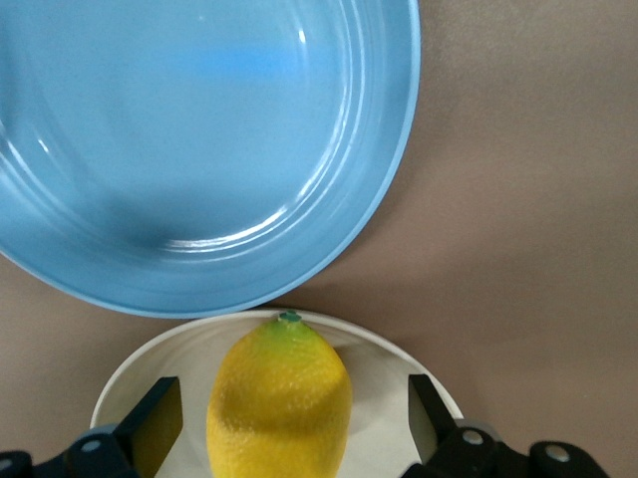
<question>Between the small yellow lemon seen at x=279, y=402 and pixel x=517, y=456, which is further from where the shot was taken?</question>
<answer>small yellow lemon seen at x=279, y=402</answer>
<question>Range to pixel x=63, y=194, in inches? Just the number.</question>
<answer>6.5</answer>
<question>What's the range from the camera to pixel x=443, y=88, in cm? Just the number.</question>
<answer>15.6</answer>
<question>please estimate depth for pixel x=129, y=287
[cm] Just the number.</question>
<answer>16.5</answer>
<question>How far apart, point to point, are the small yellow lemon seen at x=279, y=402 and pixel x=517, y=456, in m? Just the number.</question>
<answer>0.080</answer>
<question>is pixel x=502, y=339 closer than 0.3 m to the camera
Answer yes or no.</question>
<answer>yes</answer>
